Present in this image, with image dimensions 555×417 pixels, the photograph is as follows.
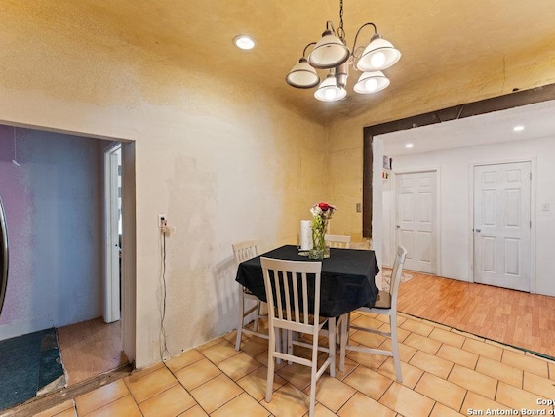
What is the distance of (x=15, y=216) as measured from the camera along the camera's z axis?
2.68 metres

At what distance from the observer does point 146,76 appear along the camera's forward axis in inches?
84.9

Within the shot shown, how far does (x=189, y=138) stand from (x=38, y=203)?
5.78 feet

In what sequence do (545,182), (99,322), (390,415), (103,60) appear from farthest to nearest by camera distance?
(545,182) → (99,322) → (103,60) → (390,415)

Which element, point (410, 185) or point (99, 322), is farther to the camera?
point (410, 185)

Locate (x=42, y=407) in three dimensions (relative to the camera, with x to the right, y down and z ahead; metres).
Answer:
(-1.51, 1.28, 1.79)

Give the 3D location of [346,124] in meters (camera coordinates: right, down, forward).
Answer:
(0.94, -1.13, 3.54)

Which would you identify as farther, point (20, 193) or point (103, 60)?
point (20, 193)

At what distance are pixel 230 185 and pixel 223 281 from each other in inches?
38.1

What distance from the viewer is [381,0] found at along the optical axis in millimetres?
1633

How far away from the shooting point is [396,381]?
190cm

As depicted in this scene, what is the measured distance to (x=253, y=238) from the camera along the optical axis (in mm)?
2935

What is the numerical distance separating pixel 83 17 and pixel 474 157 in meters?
5.09

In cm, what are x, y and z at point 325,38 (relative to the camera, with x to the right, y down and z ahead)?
(24, -85, 132)

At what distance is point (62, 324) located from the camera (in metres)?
2.94

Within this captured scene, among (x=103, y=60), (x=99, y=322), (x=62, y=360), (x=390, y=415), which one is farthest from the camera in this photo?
(x=99, y=322)

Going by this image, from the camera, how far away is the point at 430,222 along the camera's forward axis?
470 centimetres

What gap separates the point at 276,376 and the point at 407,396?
921 millimetres

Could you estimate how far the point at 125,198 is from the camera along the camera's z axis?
88.4 inches

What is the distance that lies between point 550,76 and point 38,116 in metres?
3.74

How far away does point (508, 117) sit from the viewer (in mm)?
2566

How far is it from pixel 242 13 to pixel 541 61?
7.94 ft
